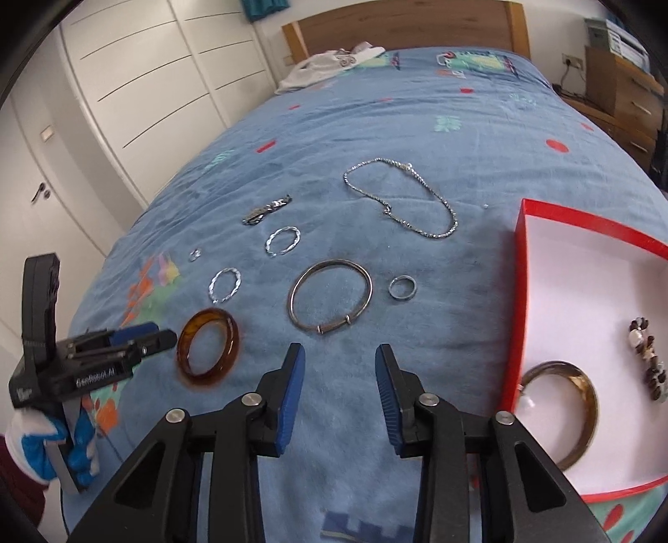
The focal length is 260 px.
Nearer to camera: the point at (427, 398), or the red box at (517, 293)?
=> The point at (427, 398)
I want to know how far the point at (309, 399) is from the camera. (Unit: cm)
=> 15.9 centimeters
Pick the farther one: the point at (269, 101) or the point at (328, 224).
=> The point at (269, 101)
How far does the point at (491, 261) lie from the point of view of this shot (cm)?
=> 17.4 centimeters
